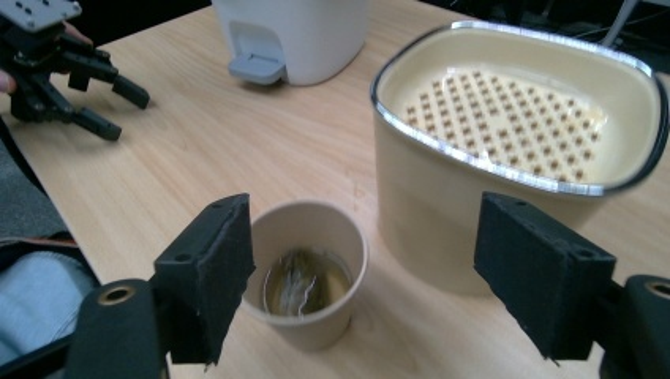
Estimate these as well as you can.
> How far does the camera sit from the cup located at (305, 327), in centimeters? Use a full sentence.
From where the picture was taken, the cup located at (305, 327) is about 16.7 centimeters away.
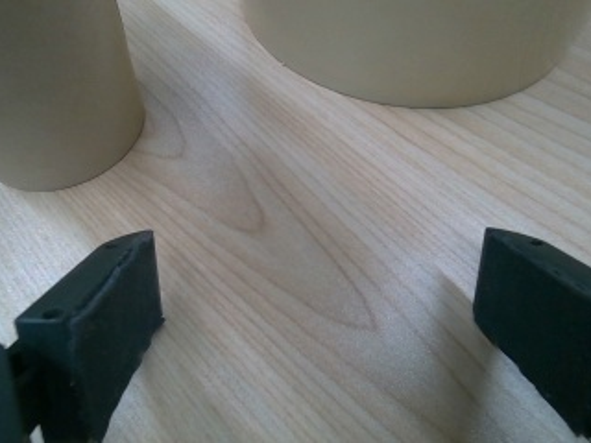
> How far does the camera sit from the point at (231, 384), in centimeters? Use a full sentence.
From where the picture was taken, the point at (231, 384) is about 9.3 centimeters away.
